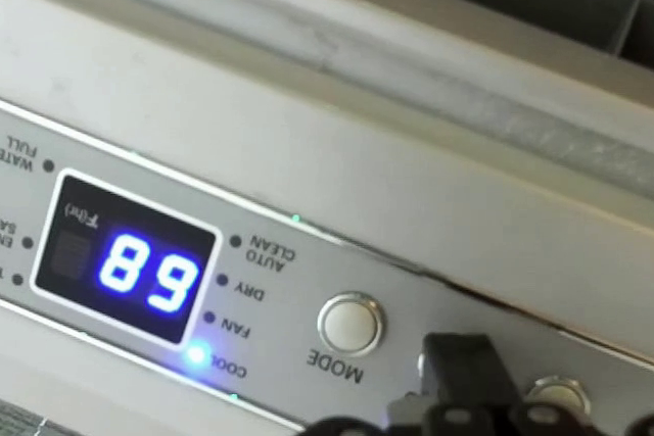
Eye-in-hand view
Query: How far from the camera would you say the COOL light is (cm)? Leave out the unit.
Result: 18
Query: camera to the round MODE button distance pls
In cm, please. Leave out the unit.
Result: 18
